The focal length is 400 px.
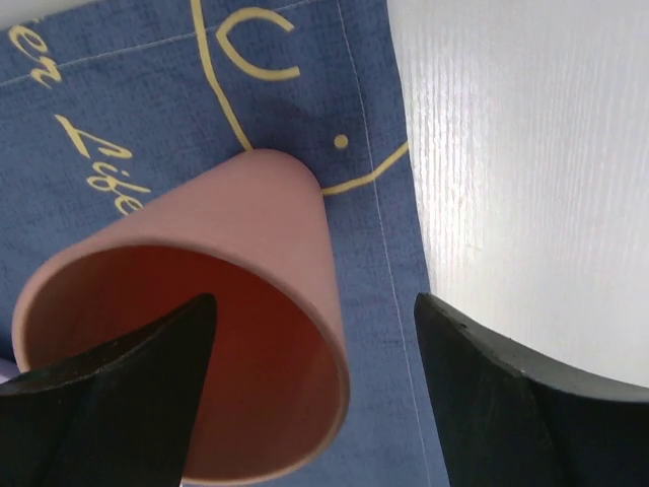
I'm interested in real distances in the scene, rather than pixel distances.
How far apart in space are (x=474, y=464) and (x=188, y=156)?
0.586ft

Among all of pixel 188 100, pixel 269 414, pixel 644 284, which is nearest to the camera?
pixel 269 414

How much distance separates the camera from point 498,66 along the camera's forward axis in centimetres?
18.6

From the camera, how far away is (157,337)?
0.322 feet

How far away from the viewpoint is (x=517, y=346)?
9.6 cm

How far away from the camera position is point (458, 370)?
10.4cm

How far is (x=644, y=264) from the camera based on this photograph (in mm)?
233

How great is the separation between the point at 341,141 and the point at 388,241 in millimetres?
62

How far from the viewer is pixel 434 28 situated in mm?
179

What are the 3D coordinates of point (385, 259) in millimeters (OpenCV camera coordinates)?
(35, 7, 227)

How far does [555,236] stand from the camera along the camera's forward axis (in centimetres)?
22.5

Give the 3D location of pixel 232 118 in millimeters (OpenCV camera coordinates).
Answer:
(-44, -61, 188)

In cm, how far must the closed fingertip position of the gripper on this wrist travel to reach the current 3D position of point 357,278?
8.7

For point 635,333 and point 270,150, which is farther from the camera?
point 635,333

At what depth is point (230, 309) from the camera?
0.176 m

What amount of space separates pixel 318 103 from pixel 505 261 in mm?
140

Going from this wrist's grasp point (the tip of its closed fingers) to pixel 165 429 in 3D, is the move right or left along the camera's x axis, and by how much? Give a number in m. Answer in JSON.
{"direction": "left", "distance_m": 0.037}

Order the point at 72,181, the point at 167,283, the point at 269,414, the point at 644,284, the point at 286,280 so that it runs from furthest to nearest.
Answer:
1. the point at 644,284
2. the point at 72,181
3. the point at 167,283
4. the point at 269,414
5. the point at 286,280

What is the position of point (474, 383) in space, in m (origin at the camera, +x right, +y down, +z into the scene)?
(0.036, 0.032, 0.094)

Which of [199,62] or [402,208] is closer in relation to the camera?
[199,62]

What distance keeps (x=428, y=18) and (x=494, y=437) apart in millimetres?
172

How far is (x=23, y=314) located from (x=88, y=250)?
0.026 meters

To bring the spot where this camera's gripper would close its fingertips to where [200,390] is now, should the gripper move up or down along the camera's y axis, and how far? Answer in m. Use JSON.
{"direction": "down", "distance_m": 0.027}

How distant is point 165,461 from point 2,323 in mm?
224

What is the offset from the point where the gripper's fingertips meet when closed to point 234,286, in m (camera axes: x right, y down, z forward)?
(-0.038, -0.002, 0.037)

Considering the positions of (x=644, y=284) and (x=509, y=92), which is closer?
(x=509, y=92)

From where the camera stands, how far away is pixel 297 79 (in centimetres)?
18.0
